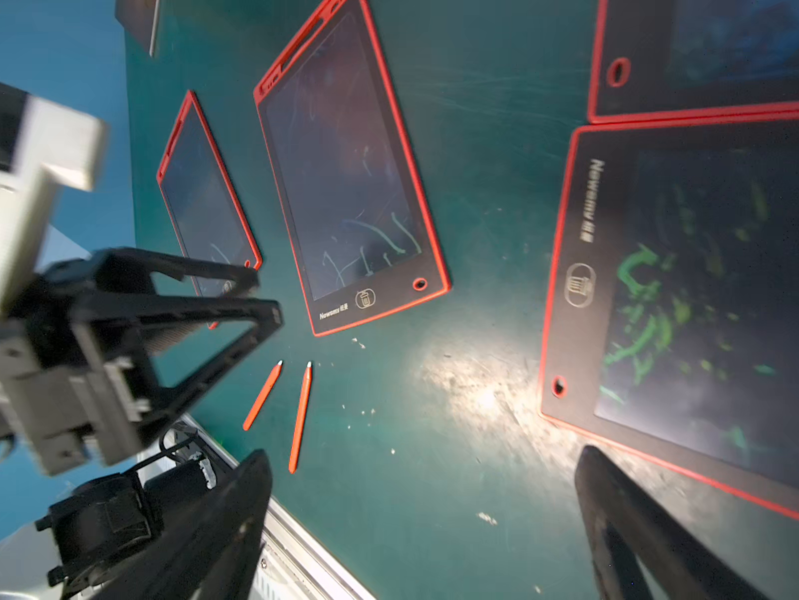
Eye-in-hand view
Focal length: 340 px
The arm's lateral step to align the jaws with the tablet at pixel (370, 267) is 0.040 m to the left.
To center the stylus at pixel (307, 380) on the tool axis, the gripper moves 0.106 m to the left and 0.123 m down.
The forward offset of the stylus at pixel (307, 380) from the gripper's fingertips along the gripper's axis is 0.176 m.
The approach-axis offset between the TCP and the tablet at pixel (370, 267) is 0.170 m.
